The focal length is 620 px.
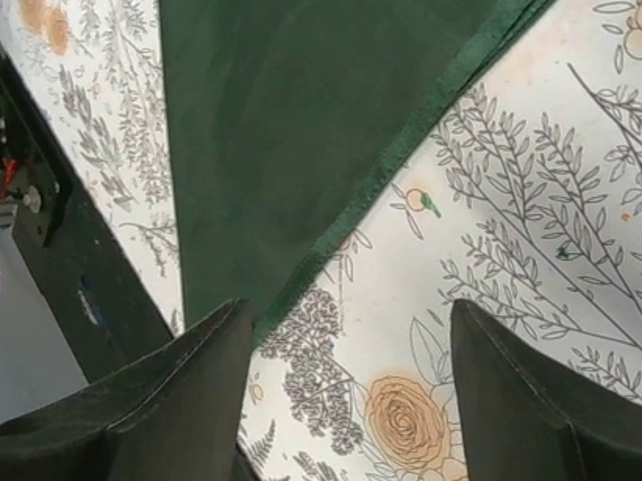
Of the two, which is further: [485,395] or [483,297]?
[483,297]

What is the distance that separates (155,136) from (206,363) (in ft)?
0.801

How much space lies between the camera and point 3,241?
0.522m

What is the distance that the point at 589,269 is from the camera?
0.176m

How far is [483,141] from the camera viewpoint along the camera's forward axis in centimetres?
19.4

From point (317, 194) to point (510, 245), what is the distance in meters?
0.084

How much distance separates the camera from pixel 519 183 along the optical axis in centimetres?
18.8

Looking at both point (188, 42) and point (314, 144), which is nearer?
point (314, 144)

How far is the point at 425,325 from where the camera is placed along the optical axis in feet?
0.734

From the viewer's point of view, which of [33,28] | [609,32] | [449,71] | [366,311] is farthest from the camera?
[33,28]

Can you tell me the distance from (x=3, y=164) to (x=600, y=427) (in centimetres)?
48.1

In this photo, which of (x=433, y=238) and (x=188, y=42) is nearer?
(x=433, y=238)

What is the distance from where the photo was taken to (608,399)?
8.4 cm

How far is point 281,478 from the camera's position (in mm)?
303

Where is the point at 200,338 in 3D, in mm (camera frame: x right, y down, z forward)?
(-22, 18, 115)

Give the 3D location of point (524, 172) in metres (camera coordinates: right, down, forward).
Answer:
(0.063, -0.021, 0.186)

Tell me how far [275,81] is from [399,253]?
8.9 cm

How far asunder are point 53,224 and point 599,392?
41.6cm

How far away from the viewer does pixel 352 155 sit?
9.11 inches

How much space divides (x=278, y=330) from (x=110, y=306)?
0.167 meters

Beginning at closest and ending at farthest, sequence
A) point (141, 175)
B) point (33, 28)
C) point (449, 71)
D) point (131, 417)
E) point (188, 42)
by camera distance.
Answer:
point (131, 417) < point (449, 71) < point (188, 42) < point (141, 175) < point (33, 28)

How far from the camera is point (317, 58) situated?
236 mm

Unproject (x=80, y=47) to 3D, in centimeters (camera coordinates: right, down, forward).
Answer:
(-14.3, -11.5, 37.1)
